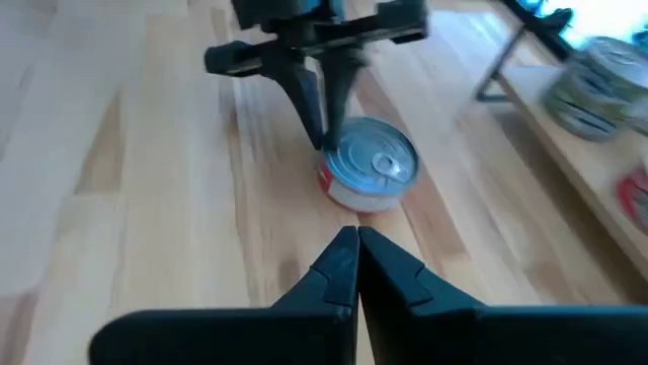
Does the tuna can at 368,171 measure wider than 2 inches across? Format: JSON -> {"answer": true}
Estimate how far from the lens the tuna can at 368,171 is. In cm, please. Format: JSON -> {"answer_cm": 27.0}
